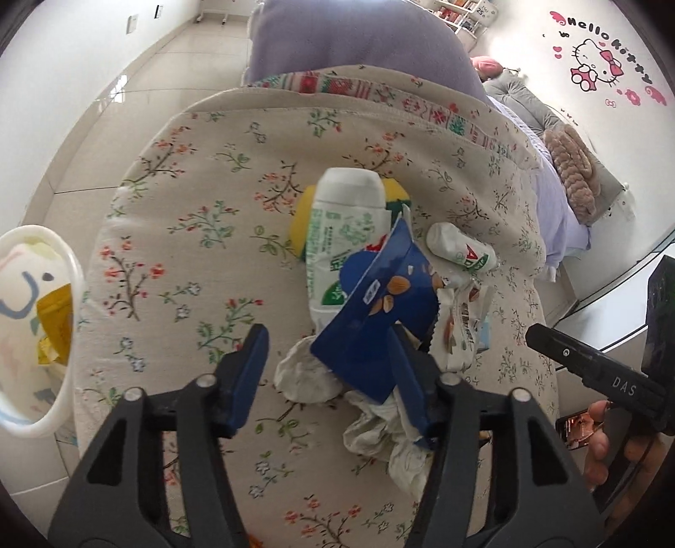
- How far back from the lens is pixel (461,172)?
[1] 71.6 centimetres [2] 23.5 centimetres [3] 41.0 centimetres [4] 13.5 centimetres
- 2
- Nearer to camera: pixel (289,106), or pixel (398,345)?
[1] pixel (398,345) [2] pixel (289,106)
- 1
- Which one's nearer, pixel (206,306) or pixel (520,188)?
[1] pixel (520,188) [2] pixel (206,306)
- 2
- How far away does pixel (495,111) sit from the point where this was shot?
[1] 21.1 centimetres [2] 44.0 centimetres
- 1
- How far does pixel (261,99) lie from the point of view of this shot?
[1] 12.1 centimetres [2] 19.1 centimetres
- 2
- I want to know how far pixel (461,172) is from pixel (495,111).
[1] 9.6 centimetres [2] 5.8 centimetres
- 1
